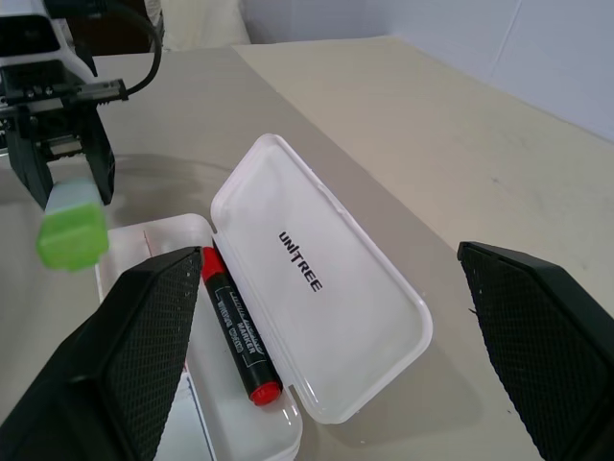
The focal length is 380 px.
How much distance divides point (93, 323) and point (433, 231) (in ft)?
1.06

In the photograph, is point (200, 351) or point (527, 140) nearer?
point (200, 351)

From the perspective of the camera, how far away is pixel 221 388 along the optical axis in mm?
225

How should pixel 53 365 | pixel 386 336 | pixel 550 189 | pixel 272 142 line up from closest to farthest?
pixel 53 365
pixel 386 336
pixel 272 142
pixel 550 189

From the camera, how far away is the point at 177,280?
3.32 inches

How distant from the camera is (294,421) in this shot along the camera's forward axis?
0.696 ft

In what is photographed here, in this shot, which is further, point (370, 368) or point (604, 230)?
point (604, 230)

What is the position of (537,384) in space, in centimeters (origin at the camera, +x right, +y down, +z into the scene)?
(4.4, 2.9, 6.9)

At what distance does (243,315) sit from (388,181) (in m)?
0.23

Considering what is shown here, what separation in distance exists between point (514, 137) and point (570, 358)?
0.54 m

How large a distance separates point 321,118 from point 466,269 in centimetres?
44.0

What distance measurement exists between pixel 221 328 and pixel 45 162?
0.16m

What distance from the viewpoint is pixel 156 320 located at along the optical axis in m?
0.07

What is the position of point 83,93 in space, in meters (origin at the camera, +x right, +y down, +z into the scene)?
(-0.139, -0.087, 0.238)

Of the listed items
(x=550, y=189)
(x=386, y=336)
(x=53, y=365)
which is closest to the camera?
(x=53, y=365)

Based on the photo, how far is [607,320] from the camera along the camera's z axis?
0.06 metres

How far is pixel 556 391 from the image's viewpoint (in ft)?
0.21

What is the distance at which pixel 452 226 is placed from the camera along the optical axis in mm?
354

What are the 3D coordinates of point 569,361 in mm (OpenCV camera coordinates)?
(45, 22, 62)

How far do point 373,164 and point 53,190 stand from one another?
310mm

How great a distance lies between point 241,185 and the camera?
0.994ft

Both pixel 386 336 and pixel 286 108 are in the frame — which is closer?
pixel 386 336

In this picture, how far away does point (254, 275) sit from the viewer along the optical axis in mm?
274
